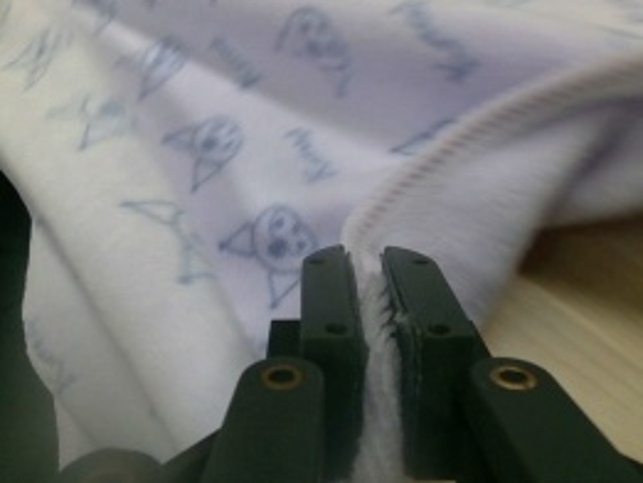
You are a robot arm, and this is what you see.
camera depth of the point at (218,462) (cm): 5.6
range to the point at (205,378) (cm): 11.6
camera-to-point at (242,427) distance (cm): 6.2
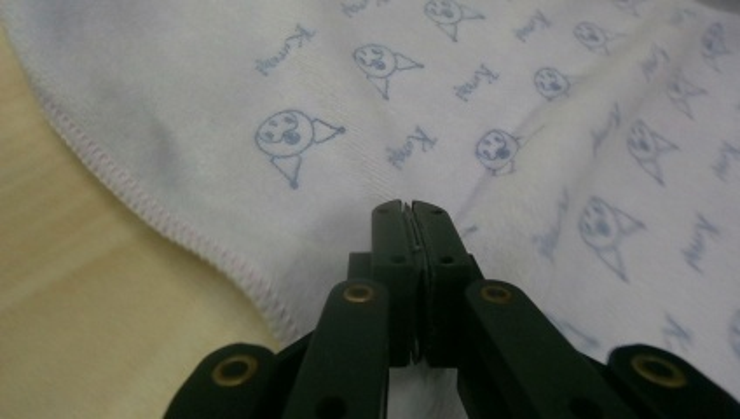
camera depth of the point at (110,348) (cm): 9.0
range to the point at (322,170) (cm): 10.7
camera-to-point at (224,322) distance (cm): 8.0
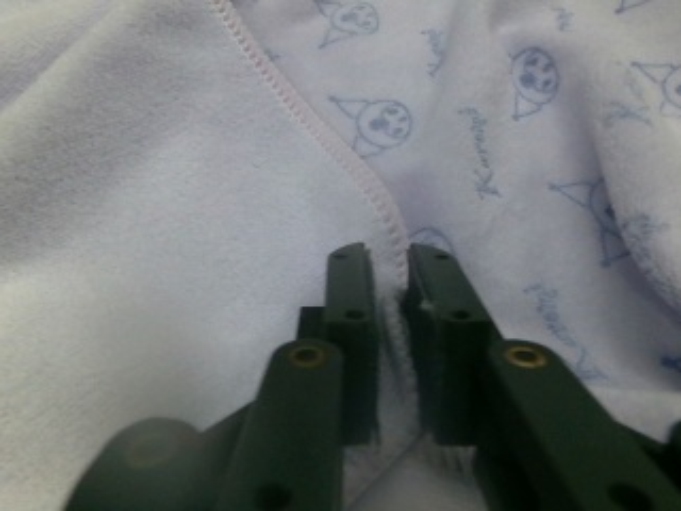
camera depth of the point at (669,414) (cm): 8.0
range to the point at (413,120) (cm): 14.4
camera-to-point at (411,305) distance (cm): 9.0
